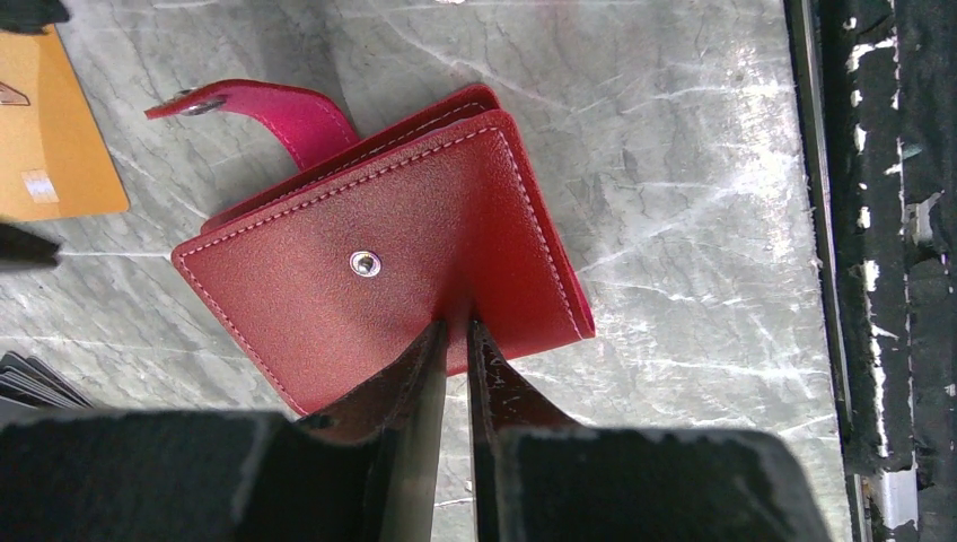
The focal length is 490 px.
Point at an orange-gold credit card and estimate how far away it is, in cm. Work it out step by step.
Location: (61, 183)
Opposite edges: (48, 34), (64, 216)
Size in pixels = √((64 − 48)² + (216 − 34)²) = 183 px
Actual size ≈ 5.6 cm
Distance from the camera = focal length × actual size / size in pixels = 490 × 5.6 / 183 = 15.0 cm
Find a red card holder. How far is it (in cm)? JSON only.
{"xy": [420, 203], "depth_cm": 12.5}
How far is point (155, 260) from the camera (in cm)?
16.8
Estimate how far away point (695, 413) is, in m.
0.17
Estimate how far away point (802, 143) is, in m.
0.12
